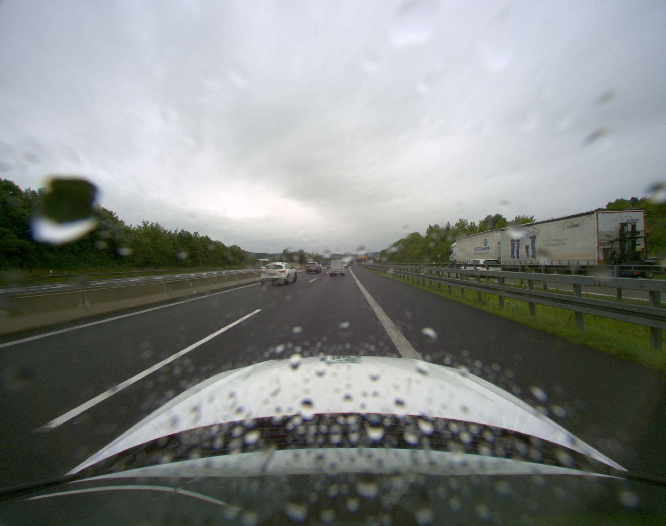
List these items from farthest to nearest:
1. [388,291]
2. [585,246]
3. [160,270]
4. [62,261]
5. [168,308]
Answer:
[160,270] > [62,261] > [585,246] > [388,291] > [168,308]

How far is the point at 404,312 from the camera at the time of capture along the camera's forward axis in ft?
24.3

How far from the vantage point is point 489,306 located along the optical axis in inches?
336

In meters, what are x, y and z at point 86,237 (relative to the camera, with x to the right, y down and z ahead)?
(-37.63, -3.61, 37.29)

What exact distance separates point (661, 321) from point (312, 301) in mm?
8519

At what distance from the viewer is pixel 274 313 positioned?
756 cm

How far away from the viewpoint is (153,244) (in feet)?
179

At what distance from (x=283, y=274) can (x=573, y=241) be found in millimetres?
18275

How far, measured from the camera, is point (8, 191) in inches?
1148

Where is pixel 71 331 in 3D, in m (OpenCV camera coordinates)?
(-6.31, 1.63, 5.91)

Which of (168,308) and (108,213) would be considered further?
(108,213)

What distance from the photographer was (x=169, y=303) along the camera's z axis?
10.00 m

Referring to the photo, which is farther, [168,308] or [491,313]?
[168,308]

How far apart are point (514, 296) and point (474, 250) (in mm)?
21937

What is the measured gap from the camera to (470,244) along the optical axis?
2736 centimetres

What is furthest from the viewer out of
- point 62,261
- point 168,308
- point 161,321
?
point 62,261

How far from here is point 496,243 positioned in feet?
74.1

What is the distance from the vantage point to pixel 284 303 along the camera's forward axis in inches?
368

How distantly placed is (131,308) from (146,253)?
52.8m

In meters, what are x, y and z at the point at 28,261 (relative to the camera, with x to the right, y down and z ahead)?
(-37.71, -0.06, 30.36)

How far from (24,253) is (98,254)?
34.7 ft

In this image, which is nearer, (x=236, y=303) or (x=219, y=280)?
(x=236, y=303)

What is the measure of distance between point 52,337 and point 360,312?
7.24 m
